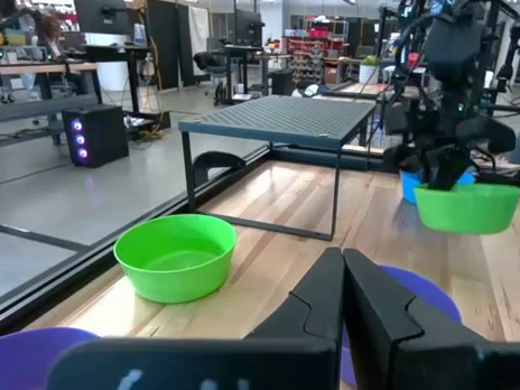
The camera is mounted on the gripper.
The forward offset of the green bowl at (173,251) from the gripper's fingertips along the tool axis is 28 centimetres.
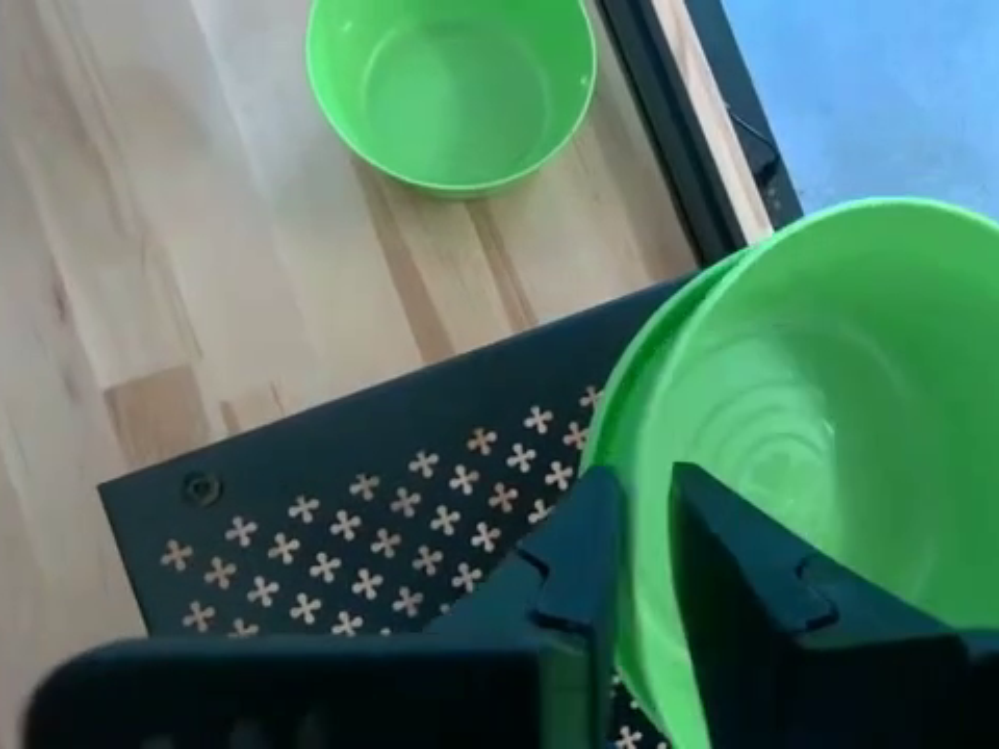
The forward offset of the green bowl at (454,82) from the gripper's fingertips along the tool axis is 26 centimetres.
